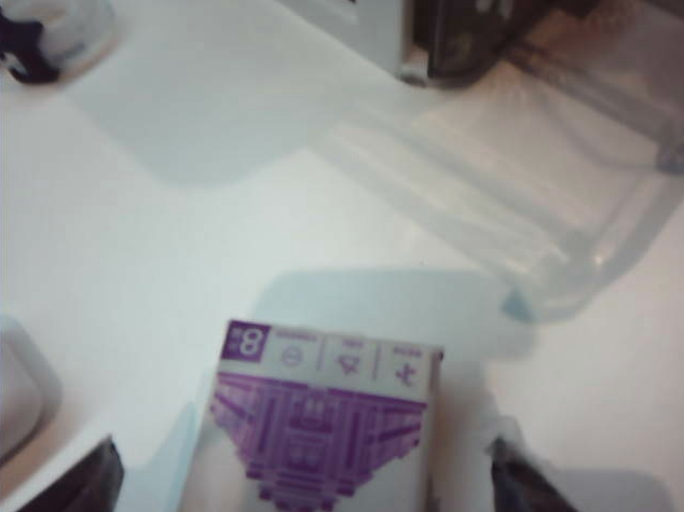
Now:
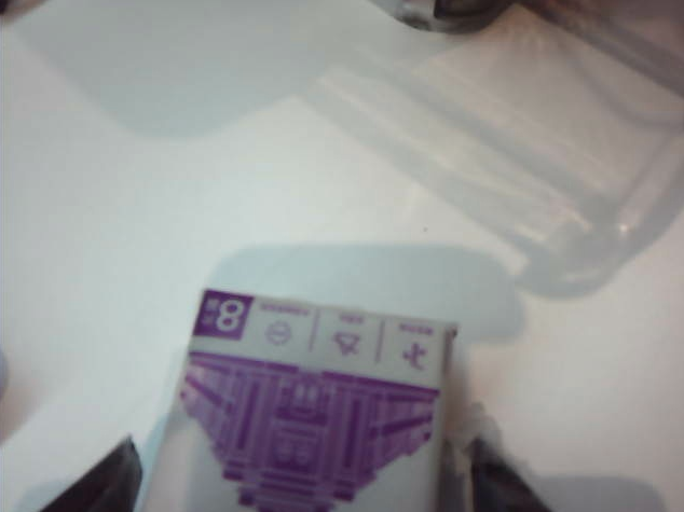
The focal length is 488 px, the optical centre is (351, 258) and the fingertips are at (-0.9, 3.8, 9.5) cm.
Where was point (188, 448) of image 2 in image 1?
[217, 453]
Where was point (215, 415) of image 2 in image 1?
[239, 425]
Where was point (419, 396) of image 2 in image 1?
[409, 408]
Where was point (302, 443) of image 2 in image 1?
[311, 448]
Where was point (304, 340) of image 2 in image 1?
[313, 362]
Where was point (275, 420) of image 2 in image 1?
[289, 429]
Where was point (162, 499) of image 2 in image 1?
[196, 496]
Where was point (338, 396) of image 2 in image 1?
[341, 408]
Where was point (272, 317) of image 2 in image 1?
[286, 343]
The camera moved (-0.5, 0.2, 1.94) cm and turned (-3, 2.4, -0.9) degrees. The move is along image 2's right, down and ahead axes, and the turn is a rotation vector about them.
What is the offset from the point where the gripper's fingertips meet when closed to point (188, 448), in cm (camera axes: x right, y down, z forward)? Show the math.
Same point in image 1: (217, 453)
Lens distortion: small
Without the rotation = (217, 453) rotated by (3, -2.4, 0.9) degrees = (195, 424)
Disparity in y = 424 - 448 = -24 px
Pixels from centre = 424 - 258 = 166 px
Depth = (focal length · move down - pixels from centre · move ahead) / disparity = (488 · 0.2 - 166 · 1.94) / (-24) = (97.6 - 322.04) / (-24) = -224.44 / (-24) = 9.4 cm
Right of the camera = (x - centre x) · depth / focal length = (188 - 351) · 9.4 / 488 = -3.1 cm
Down from the camera = (y - centre y) · depth / focal length = (448 - 258) · 9.4 / 488 = 3.7 cm
Offset = (right, down, depth) - fingertips = (-3.1, 3.7, 9.4) - (-0.9, 3.8, 9.5) = (-2.2, -0.1, -0.1) cm
Between the fingers? maybe
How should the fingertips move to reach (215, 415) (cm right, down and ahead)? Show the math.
Same point in image 1: (239, 425)
Lens distortion: small
Without the rotation = (239, 425) rotated by (3, -2.4, 0.9) degrees = (217, 397)
Disparity in y = 397 - 415 = -18 px
Pixels from centre = 397 - 258 = 139 px
Depth = (focal length · move down - pixels from centre · move ahead) / disparity = (488 · 0.2 - 139 · 1.94) / (-18) = (97.6 - 269.66) / (-18) = -172.06 / (-18) = 9.6 cm
Right of the camera = (x - centre x) · depth / focal length = (215 - 351) · 9.6 / 488 = -2.7 cm
Down from the camera = (y - centre y) · depth / focal length = (415 - 258) · 9.6 / 488 = 3.1 cm
Offset = (right, down, depth) - fingertips = (-2.7, 3.1, 9.6) - (-0.9, 3.8, 9.5) = (-1.8, -0.7, 0.1) cm
Between the fingers? yes
